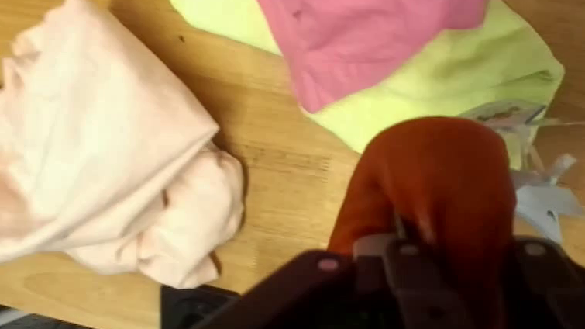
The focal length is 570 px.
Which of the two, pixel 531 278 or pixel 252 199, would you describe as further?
pixel 252 199

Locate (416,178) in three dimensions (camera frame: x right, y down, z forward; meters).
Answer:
(0.033, 0.004, 0.147)

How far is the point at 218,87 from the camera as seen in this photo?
431 mm

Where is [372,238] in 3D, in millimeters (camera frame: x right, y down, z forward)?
(21, 19, 146)

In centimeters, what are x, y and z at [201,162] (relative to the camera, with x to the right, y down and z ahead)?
(-6.6, -0.2, 42.0)

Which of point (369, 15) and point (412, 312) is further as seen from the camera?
point (369, 15)

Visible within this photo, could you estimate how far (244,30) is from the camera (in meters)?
0.408

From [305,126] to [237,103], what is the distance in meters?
0.055

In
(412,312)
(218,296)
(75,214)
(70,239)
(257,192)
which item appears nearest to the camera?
(412,312)

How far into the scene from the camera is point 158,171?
1.254 feet

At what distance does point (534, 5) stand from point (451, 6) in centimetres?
9.0

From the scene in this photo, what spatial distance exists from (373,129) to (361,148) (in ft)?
0.058

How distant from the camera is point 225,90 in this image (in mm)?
431

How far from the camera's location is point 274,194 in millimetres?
454

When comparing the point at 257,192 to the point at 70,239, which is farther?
the point at 257,192

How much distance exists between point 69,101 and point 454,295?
1.068 ft

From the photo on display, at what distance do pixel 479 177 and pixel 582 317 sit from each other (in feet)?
0.185

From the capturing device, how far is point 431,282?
0.370 feet

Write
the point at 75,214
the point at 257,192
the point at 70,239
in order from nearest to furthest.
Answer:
the point at 75,214 → the point at 70,239 → the point at 257,192

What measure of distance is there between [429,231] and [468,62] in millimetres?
226

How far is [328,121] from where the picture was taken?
407mm

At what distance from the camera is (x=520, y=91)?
0.356 metres

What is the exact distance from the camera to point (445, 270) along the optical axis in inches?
5.30
